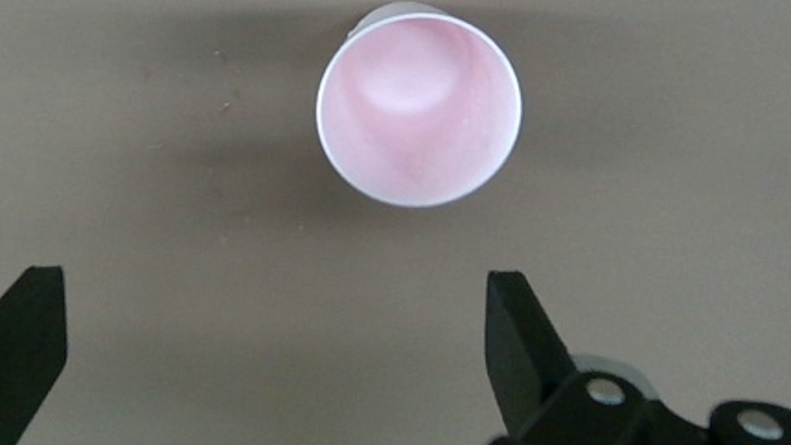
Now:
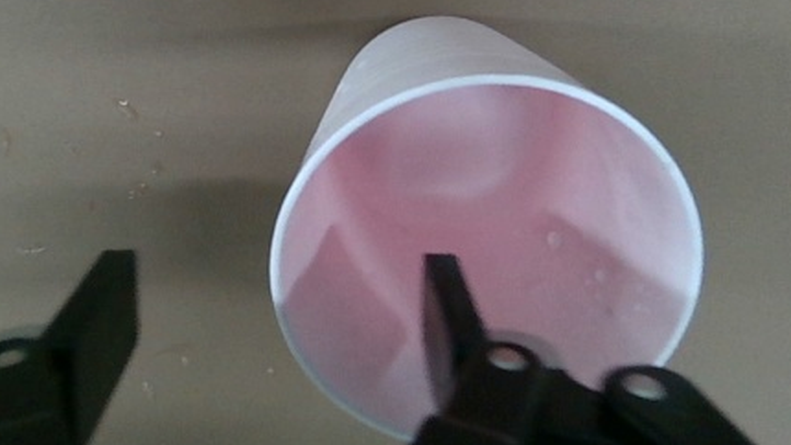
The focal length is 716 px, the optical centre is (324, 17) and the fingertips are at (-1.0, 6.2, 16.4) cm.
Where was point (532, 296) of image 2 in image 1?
[449, 151]
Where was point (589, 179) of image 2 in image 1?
[482, 86]
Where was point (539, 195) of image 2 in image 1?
[462, 101]
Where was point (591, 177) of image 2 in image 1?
[483, 85]
